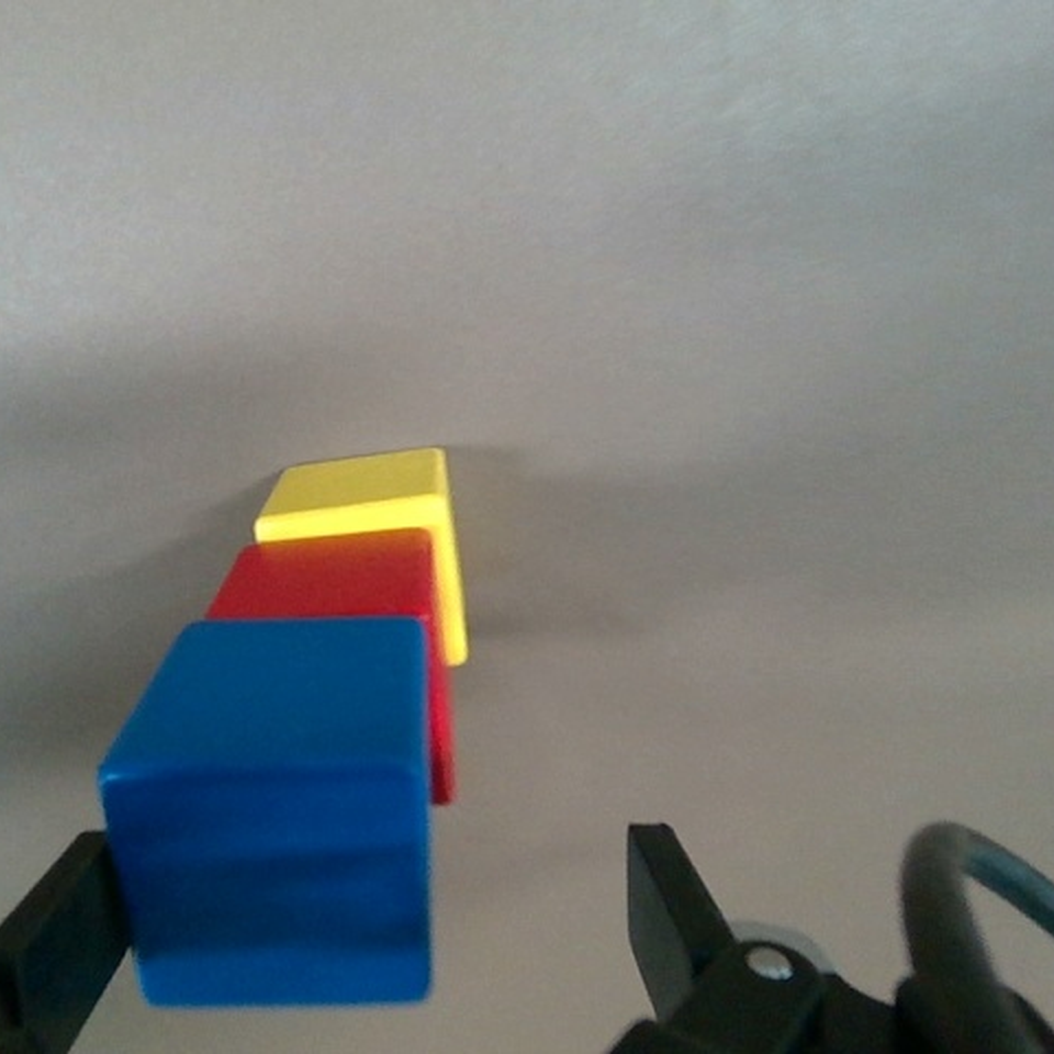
Of the two upright gridlines in a rule-of-thirds overlay, which one, right or left, is more distant from the blue block at pixel (264, 774)?
A) right
B) left
A)
If an ultrasonic sensor beside the lens pinged both, which echo would return last: the yellow block at pixel (380, 492) or the blue block at pixel (264, 774)?
A) the blue block
B) the yellow block
B)
To crop the yellow block at pixel (380, 492) out of the photo while keeping the blue block at pixel (264, 774), which edge should you trim from: top or bottom?
A) top
B) bottom
A)
To get the blue block at pixel (264, 774) out of the picture by the longest sideways route, do I slide it left or right?
A) left
B) right
B)
